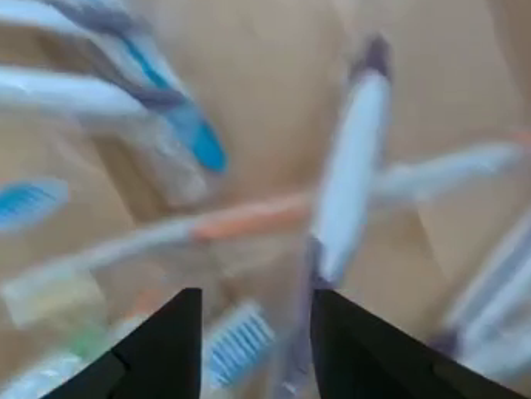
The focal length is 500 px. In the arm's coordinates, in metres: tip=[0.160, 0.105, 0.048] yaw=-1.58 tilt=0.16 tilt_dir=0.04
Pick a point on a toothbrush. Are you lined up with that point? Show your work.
Toothbrush: pixel (22, 203)
Spot straight below the gripper: (243, 242)
Error right in the picture ≈ -0.072 m
Error up in the picture ≈ 0.013 m
Picture right, in the arm's axes = (cos(yaw), sin(yaw)) = (cos(-1.58), sin(-1.58)) = (-0.009, -1.000)
Picture up, in the arm's axes = (-sin(yaw), cos(yaw)) = (1.000, -0.009)
Move = error right × picture right + error up × picture up = -0.072 × (-0.009, -1.000) + 0.013 × (1.000, -0.009) = (0.014, 0.072) m
Goal = tip + move = (0.160, 0.105) + (0.014, 0.072) = (0.174, 0.177) m
Distance to move = √(0.014² + 0.072²) = 0.073 m
Lined up (within 0.02 m)? 0.073 ≥ 0.02, so no
